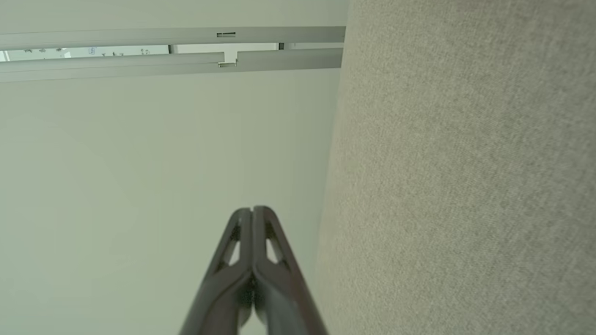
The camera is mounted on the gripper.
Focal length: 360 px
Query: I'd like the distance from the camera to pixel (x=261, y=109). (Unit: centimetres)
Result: 76.2 centimetres.
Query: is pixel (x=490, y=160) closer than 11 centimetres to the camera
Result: No.
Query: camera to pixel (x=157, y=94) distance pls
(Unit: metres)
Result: 0.706 metres.
